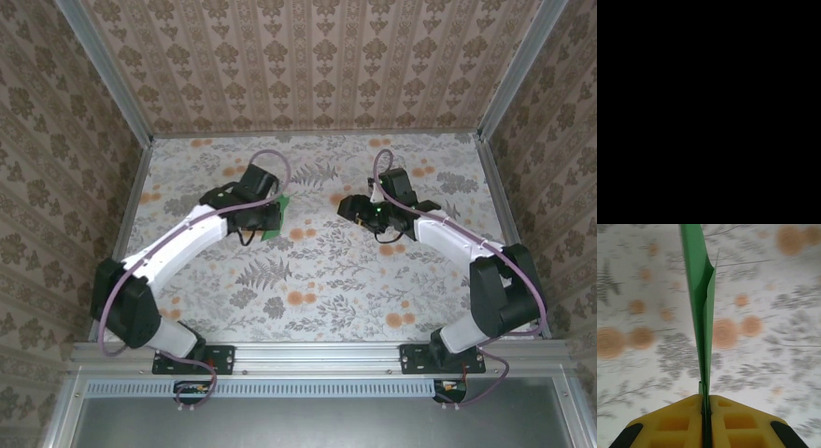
What distance is pixel (635, 386) from the camera at?
Around 8.8 in.
Which of the two, pixel (783, 343) or pixel (643, 396), is further from the camera?
My answer is pixel (783, 343).
what is distance of pixel (643, 371) to the camera
About 8.9 in.
What's the camera depth reading for pixel (759, 370)?
Close to 10.1 in.
